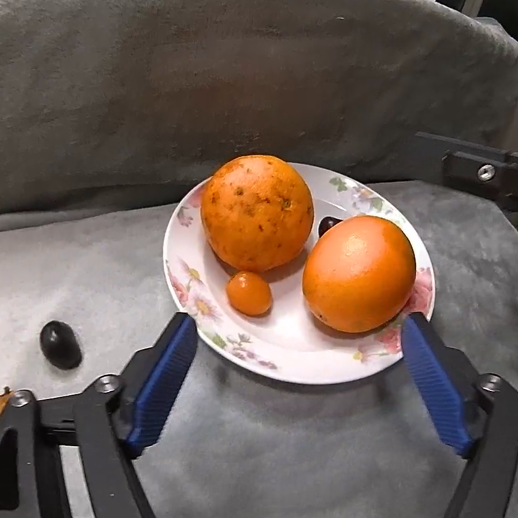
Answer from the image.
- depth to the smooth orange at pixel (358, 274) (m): 0.165
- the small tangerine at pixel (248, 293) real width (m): 0.027
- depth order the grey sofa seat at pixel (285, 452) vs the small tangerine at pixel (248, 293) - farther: small tangerine
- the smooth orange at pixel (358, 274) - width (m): 0.062
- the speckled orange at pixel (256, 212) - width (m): 0.069
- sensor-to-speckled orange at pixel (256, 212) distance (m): 0.180
